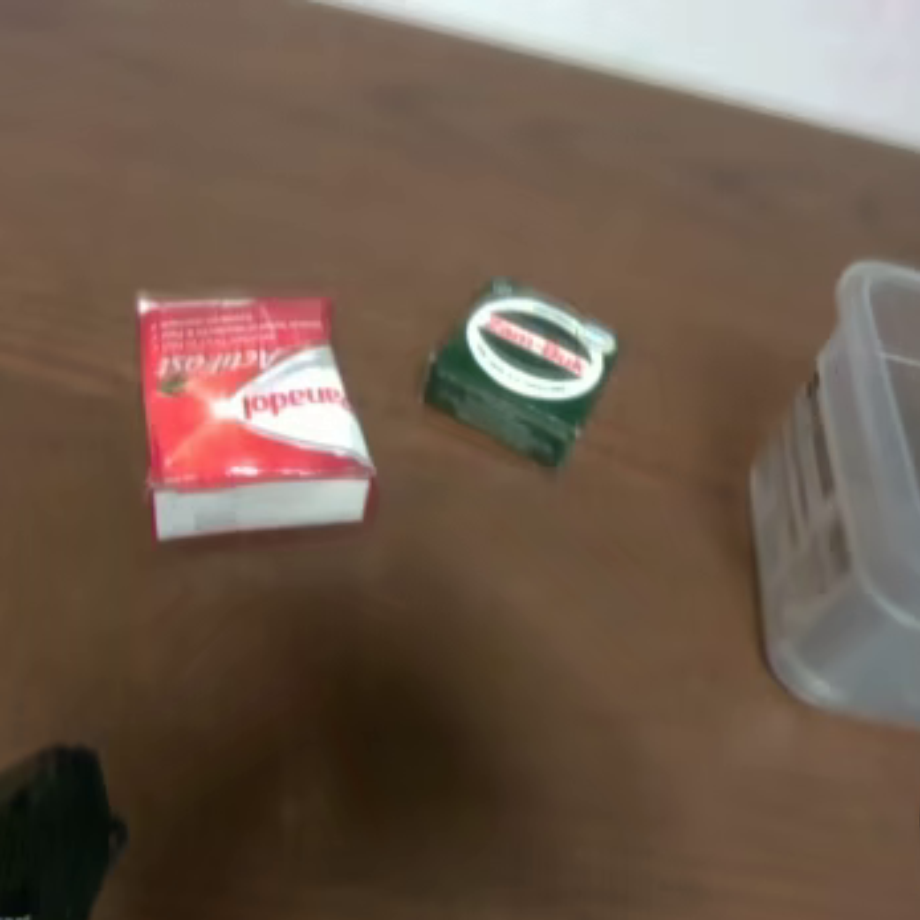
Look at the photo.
**Planning a pinch grasp: is the red packet narrower than the 100 mm finger gap?**
yes

